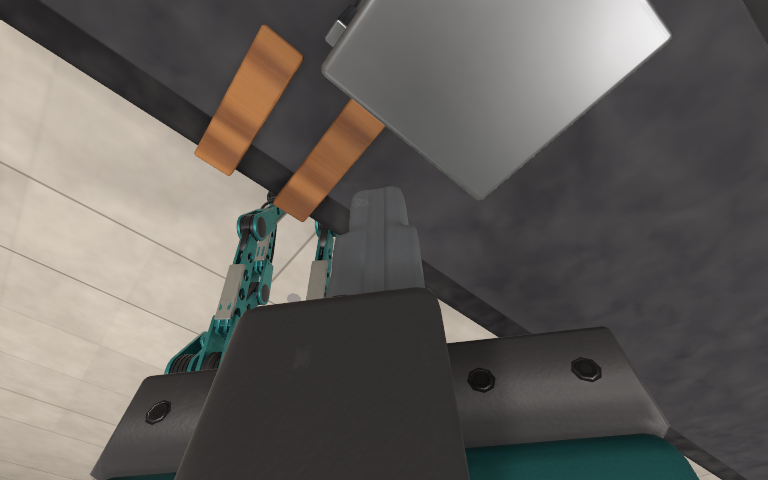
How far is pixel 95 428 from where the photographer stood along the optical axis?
283.2 centimetres

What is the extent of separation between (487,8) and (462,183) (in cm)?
8.1

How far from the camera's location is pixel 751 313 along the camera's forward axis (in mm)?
483

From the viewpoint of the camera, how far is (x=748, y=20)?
0.287 meters

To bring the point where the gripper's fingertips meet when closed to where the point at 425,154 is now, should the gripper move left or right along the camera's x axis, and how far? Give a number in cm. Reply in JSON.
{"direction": "right", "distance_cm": 2.2}

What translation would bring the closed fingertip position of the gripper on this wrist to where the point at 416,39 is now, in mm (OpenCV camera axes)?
(15, -76, 3)

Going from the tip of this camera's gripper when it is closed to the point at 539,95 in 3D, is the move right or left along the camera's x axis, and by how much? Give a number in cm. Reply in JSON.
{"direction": "right", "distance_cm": 7.3}

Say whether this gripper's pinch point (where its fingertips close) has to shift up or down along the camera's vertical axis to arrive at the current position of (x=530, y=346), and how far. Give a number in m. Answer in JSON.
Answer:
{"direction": "down", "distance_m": 0.030}

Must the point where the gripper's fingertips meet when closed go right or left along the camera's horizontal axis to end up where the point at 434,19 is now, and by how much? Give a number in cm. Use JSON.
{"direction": "right", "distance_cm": 2.2}

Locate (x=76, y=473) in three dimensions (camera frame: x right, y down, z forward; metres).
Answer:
(-2.821, 2.142, 3.441)

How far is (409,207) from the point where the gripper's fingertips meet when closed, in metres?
0.252

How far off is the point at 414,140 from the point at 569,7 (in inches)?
3.27

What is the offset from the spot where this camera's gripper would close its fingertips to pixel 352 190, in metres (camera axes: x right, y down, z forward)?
(-0.033, -0.043, 0.239)

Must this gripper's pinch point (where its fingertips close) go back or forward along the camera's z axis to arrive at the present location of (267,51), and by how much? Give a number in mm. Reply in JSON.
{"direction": "forward", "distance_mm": 155}

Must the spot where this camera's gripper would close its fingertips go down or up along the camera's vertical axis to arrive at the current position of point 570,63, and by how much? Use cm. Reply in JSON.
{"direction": "up", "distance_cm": 6.7}

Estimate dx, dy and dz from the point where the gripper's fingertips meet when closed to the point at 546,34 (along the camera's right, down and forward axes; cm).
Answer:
(6.9, -7.7, 0.0)

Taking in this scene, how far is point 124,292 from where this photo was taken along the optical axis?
73.04 inches

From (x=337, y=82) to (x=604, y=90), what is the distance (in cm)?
12.2

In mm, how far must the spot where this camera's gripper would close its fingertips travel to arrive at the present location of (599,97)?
115

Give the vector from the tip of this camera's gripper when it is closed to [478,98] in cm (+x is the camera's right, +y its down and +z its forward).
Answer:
(4.5, -5.6, 1.7)
